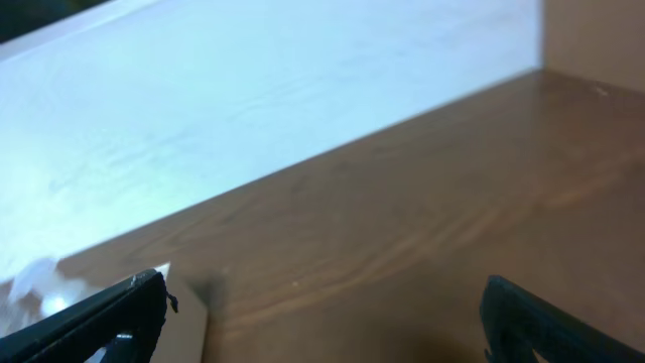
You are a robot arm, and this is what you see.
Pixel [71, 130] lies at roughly 55 cm from the camera.
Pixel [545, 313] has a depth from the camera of 7 cm.
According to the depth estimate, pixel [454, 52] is 62 cm from the camera.
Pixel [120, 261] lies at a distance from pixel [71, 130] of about 24 cm.
